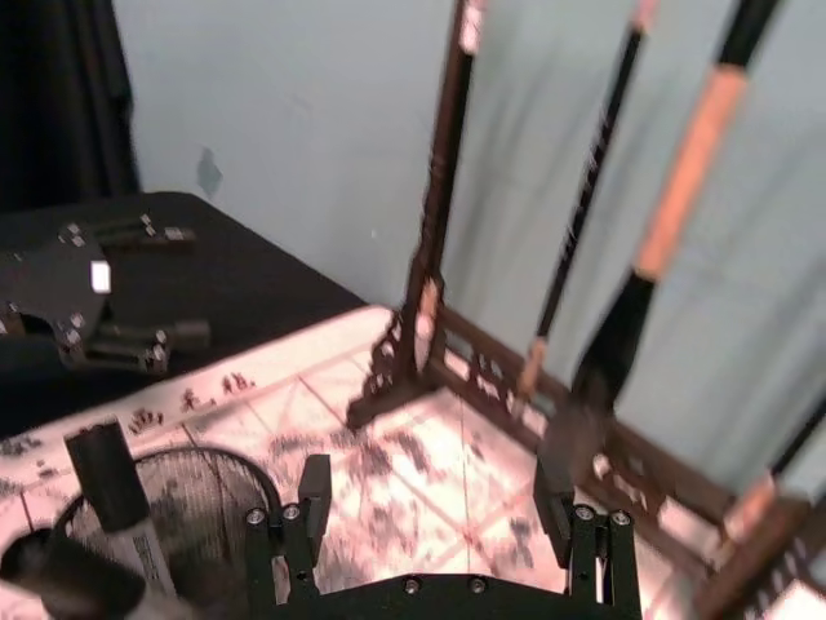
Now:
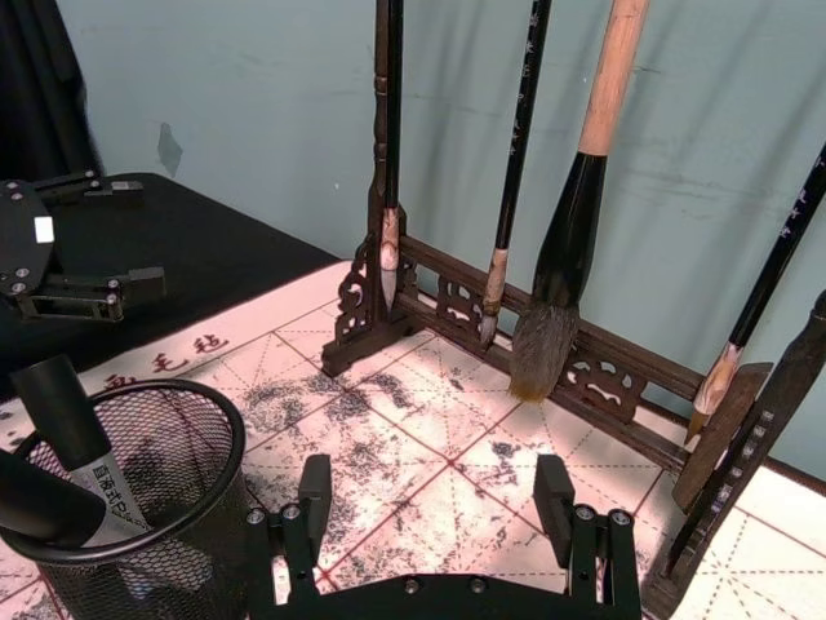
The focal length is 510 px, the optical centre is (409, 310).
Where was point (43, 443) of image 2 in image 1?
[86, 504]
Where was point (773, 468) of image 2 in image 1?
out of view
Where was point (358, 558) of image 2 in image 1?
out of view
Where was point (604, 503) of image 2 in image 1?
hidden
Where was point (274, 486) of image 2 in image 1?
hidden
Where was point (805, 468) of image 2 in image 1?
out of view
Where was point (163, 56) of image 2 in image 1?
[215, 86]
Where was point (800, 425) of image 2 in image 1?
out of view
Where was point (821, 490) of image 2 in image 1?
out of view
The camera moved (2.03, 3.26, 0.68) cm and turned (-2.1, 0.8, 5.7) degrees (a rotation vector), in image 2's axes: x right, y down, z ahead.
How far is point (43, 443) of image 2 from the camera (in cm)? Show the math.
Match in image 1: (86, 504)
Lens distortion: small
Corrected for the turn = (86, 504) rotated by (2.1, -0.8, -5.7) degrees = (101, 516)
Shift in y = 516 - 443 = 73 px
Pixels from centre = 516 - 310 = 206 px
Depth = (focal length * move down - pixels from centre * move ahead) / shift = (510 * 3.26 - 206 * 0.68) / 73 = (1662.6 - 140.08) / 73 = 1522.52 / 73 = 20.9 cm
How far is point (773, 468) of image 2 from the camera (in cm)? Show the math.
Match in image 1: out of view, so can't triangulate
Estimated depth ~ 32.2 cm
